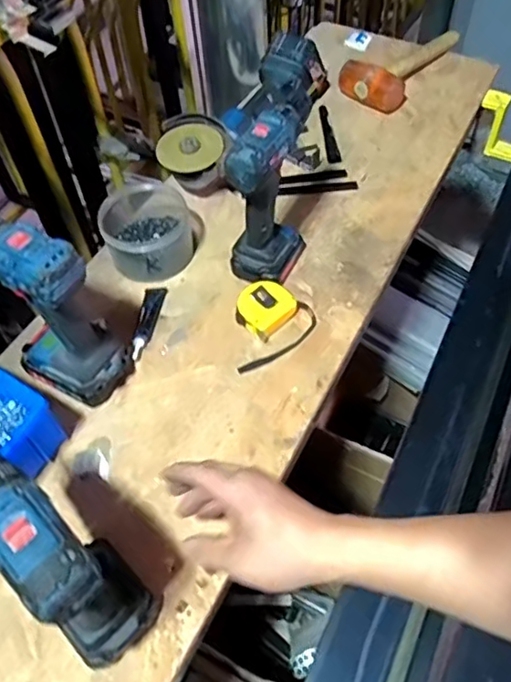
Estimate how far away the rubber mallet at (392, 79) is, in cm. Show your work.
Opposite edges: (338, 77), (457, 41)
Physical size ≈ 22.5 cm
Size in pixels = sqrt((457 - 338)^2 + (77 - 41)^2) = 124 px
Focal length ≈ 590 px
Distance from the camera = focal length * physical size / size in pixels = 590 * 22.5 / 124 = 107.1 cm
